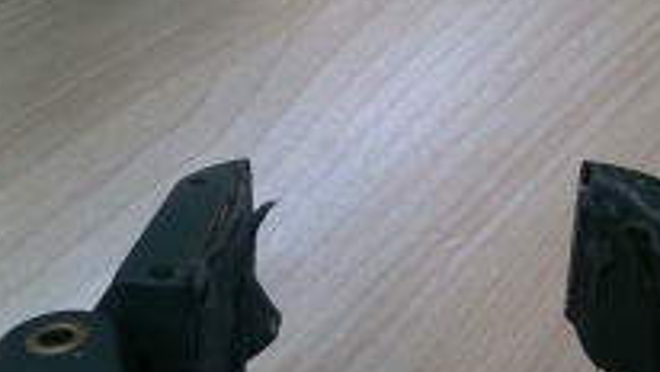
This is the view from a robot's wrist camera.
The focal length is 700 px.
depth to the point at [491, 187] = 18.1 centimetres
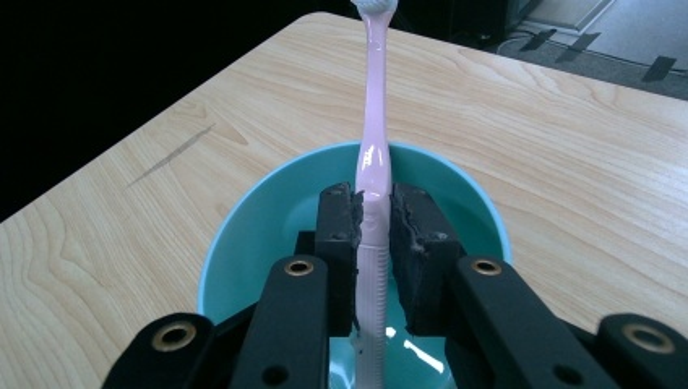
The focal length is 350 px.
depth to the teal cup at [245, 235] = 12.5 centimetres
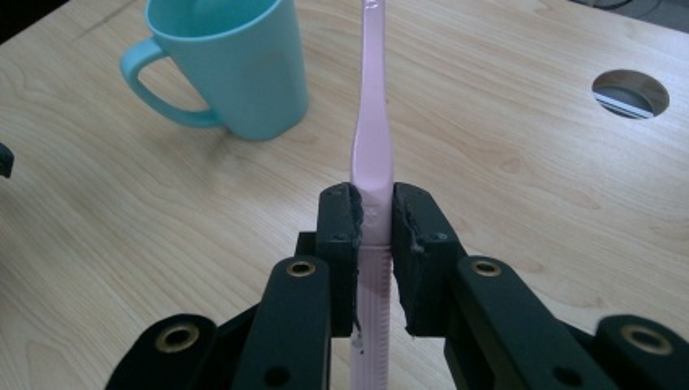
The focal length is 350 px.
depth to the teal mug at [234, 62] = 20.3 centimetres
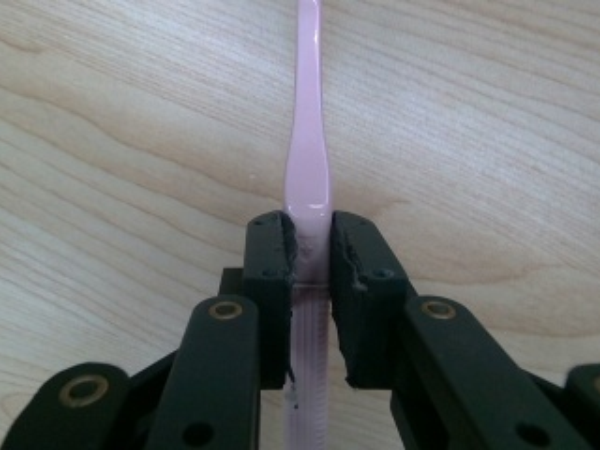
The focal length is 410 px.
depth to the toothbrush at [308, 169] = 8.8 centimetres
